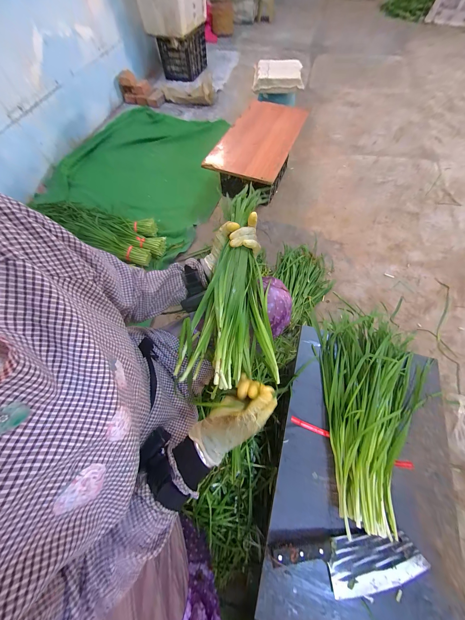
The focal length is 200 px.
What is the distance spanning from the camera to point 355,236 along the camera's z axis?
1.104 metres

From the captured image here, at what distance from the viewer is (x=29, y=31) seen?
1.153m

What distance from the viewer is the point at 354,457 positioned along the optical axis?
42.7 cm

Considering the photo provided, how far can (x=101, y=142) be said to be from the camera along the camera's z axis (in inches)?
59.83

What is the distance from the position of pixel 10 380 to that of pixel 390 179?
1826mm

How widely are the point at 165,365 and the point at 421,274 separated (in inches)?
50.28

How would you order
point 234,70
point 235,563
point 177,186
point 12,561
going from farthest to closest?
1. point 234,70
2. point 177,186
3. point 235,563
4. point 12,561

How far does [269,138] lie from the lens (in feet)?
3.642

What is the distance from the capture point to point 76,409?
0.655 feet

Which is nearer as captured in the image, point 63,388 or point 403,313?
point 63,388

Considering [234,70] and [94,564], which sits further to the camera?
[234,70]

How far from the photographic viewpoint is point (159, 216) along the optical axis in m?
1.218

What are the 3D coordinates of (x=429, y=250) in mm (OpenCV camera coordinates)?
(1049, -315, 1061)

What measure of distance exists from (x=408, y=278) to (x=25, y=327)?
1.366m

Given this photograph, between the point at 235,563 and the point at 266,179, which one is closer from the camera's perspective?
the point at 235,563

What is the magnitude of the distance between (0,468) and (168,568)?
0.356m

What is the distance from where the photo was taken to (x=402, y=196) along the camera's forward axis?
120.1 cm

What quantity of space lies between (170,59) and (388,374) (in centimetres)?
277.1

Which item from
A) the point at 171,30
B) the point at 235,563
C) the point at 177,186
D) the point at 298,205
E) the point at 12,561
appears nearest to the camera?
the point at 12,561

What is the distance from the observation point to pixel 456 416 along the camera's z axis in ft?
2.379

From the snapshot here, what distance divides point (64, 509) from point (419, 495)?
2.147ft

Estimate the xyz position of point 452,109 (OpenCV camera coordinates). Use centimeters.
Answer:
(180.0, -164.3, 163.1)

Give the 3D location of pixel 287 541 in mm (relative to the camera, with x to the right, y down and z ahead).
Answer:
(110, 461, 398)
